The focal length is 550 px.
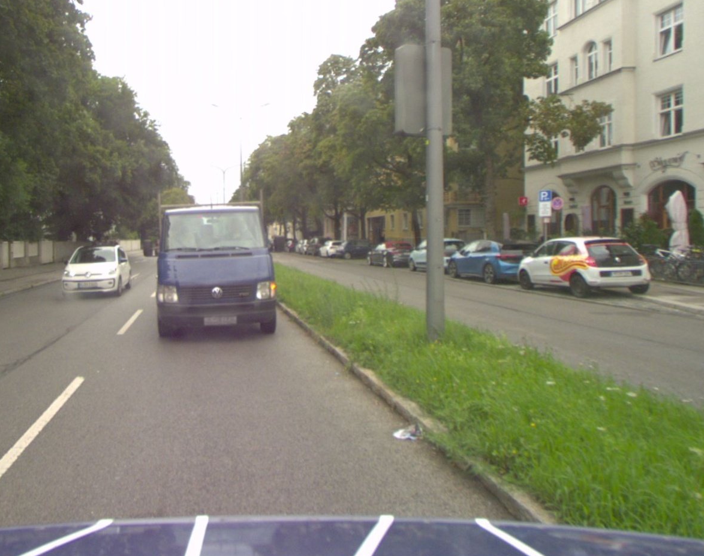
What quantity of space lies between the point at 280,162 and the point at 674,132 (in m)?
31.3

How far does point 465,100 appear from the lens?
98.6 feet

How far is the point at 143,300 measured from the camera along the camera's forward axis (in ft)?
45.1

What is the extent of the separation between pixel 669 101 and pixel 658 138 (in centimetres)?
158

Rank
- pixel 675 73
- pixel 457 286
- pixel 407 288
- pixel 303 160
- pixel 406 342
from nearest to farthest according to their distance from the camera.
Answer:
pixel 406 342 → pixel 407 288 → pixel 457 286 → pixel 675 73 → pixel 303 160

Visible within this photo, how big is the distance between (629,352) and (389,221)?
51994 mm

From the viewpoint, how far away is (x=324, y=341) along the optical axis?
790cm

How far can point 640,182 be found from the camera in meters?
28.8

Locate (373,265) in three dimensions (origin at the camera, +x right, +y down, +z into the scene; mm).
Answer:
(775, -785, 33485)

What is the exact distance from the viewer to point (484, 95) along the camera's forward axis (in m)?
26.0

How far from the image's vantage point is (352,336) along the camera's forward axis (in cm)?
767

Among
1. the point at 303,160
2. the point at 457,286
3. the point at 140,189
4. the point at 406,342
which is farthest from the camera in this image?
the point at 303,160

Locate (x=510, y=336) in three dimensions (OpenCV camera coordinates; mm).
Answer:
(2375, 939, 10152)

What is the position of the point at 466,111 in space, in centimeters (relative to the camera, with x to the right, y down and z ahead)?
(503, -812, 2852)

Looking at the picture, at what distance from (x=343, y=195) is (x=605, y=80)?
1968cm

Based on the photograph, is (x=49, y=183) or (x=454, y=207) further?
(x=454, y=207)

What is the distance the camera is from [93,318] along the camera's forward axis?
10.8 meters

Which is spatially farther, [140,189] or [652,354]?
[140,189]

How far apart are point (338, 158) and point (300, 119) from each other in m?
11.2

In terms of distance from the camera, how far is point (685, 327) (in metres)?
12.5

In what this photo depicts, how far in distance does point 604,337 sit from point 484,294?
24.0 feet

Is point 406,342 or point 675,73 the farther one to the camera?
point 675,73

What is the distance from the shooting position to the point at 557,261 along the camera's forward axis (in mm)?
17037
